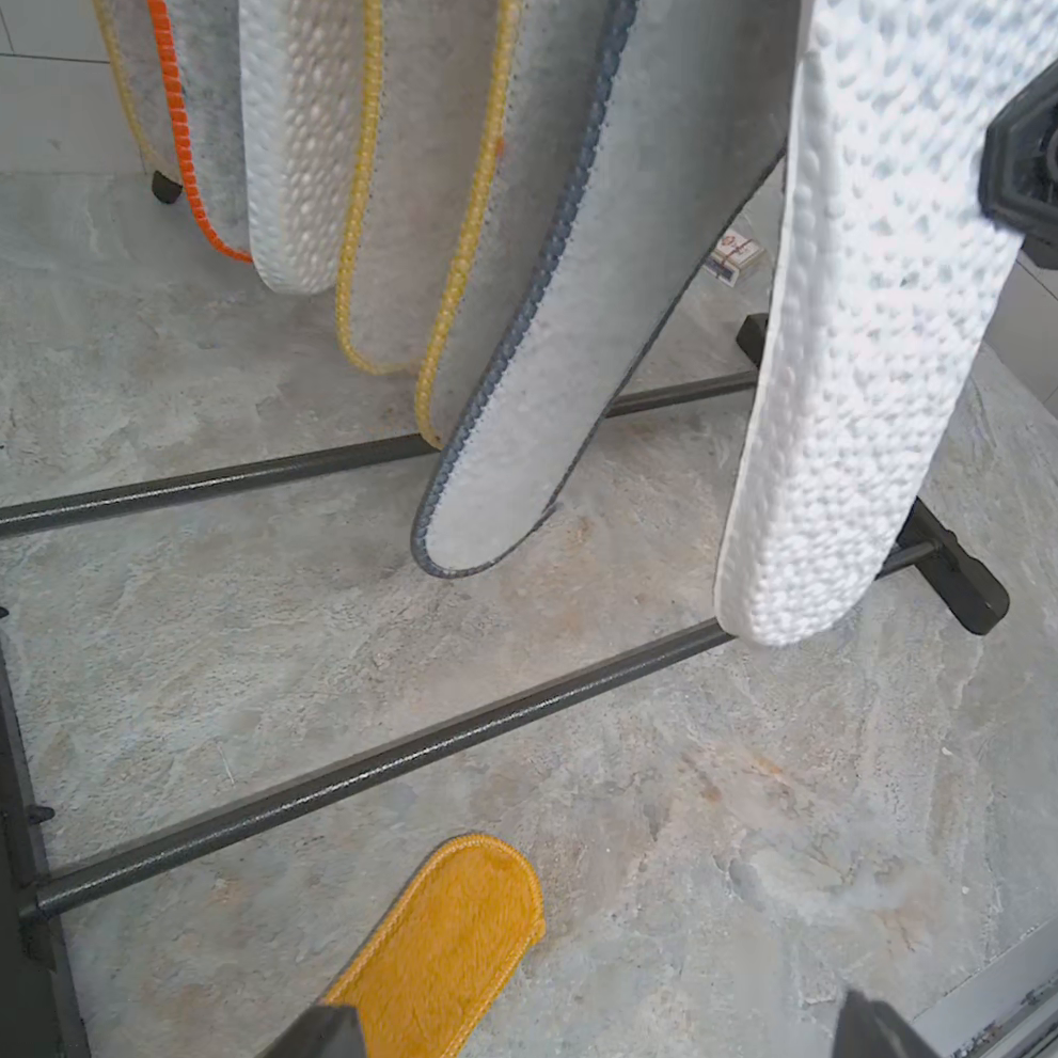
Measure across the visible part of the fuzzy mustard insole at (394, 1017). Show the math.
Actual size ≈ 5.6 cm
Edge pixels: (336, 982), (456, 1055)
Size in pixels = sqrt((456 - 336)^2 + (1055 - 982)^2) = 140 px
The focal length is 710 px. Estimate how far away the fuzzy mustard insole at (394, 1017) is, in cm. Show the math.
Depth = focal length * actual size / size in pixels = 710 * 5.6 / 140 = 28.4 cm
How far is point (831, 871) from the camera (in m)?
0.381
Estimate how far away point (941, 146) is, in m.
0.142
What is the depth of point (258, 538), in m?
0.391
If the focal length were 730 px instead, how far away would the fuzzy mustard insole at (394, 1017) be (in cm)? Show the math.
Depth = focal length * actual size / size in pixels = 730 * 5.6 / 140 = 29.2 cm
